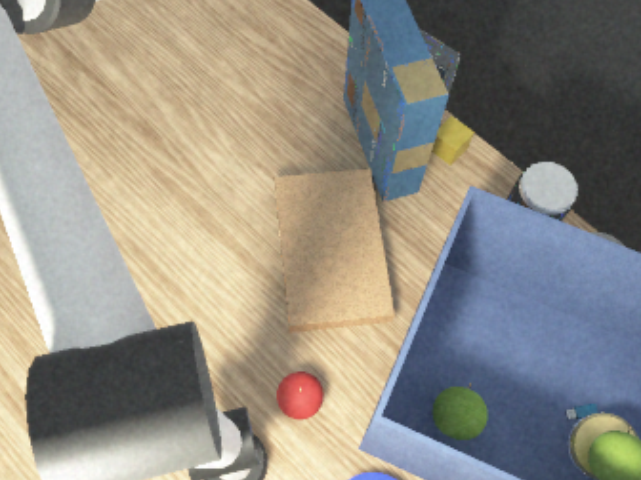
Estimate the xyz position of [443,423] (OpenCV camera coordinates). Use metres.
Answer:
(0.154, 0.231, 0.876)

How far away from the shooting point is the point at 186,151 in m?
1.097

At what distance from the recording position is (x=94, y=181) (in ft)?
3.514

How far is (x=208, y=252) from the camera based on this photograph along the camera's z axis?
1.027 metres

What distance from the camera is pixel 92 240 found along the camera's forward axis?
1.150 ft

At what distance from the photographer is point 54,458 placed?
28.0 centimetres

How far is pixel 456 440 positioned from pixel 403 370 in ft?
0.376

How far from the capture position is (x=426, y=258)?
103.1 centimetres

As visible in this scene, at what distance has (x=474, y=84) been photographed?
62.46 inches

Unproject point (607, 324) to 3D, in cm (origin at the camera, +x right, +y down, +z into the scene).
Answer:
(40.0, 11.8, 96.8)

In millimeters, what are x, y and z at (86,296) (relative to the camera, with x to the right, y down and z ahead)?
(-107, 26, 323)

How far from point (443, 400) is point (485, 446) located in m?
0.097

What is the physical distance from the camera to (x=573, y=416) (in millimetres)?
928

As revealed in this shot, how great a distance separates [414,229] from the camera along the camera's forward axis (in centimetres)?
104.9
